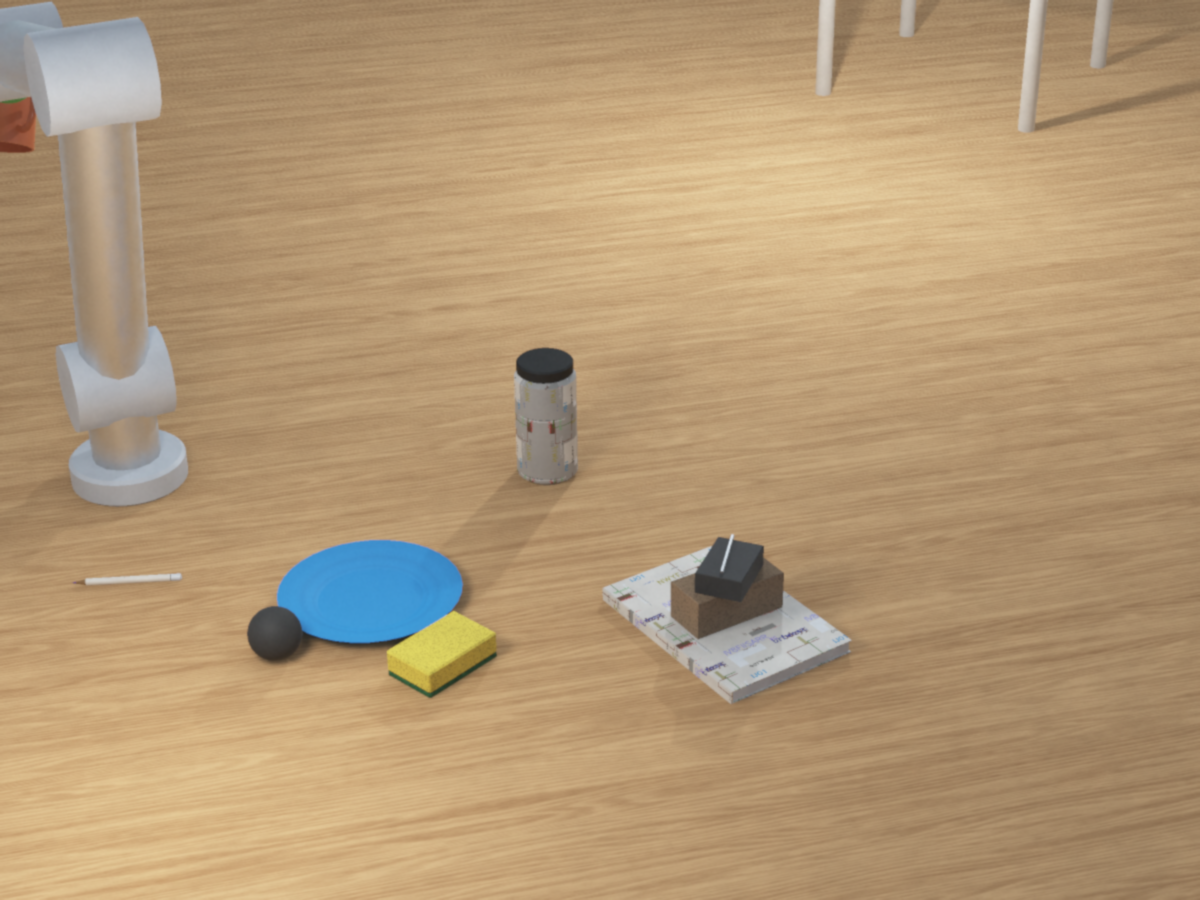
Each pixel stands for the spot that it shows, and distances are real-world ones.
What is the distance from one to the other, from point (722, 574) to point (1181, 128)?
5.697ft

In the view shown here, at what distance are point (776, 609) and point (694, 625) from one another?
4.04 inches

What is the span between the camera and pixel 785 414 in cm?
252.4

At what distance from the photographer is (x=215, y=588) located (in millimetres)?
2190

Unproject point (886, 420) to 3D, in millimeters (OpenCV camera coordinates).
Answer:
(361, -37, 2507)

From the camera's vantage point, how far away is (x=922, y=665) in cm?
205.2

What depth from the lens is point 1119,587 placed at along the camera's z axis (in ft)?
7.132

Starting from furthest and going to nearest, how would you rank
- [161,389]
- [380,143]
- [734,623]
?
[380,143] > [161,389] > [734,623]

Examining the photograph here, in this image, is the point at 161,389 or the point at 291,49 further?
the point at 291,49

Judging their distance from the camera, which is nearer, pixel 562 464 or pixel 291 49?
pixel 562 464

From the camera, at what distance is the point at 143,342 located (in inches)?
89.55

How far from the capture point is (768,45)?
12.472ft

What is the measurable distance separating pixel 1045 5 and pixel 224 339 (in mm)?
1483

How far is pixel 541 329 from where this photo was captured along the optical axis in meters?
2.743

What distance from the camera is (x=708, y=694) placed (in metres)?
2.012

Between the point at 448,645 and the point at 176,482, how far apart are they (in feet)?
1.662

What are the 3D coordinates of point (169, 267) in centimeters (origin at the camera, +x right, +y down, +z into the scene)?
(-63.5, -26.9, 293.6)
